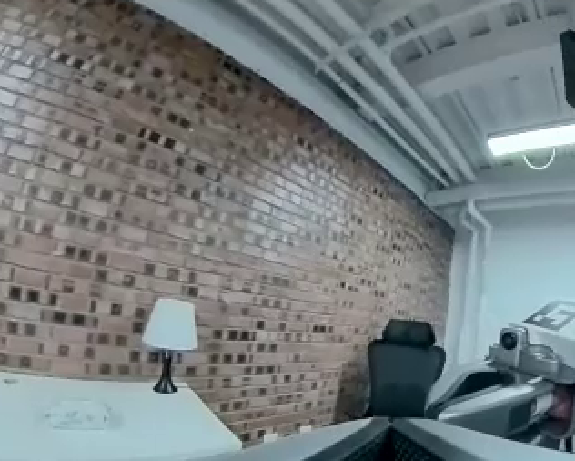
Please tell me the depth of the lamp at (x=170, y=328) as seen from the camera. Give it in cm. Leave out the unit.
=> 100.1
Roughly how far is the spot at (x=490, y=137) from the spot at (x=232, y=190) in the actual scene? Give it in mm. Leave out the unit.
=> 1561
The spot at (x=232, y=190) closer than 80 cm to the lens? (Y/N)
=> N
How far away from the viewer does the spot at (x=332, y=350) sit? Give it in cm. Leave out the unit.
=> 163.8
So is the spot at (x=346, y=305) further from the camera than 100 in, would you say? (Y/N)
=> N
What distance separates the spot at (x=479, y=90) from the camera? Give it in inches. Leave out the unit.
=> 67.5
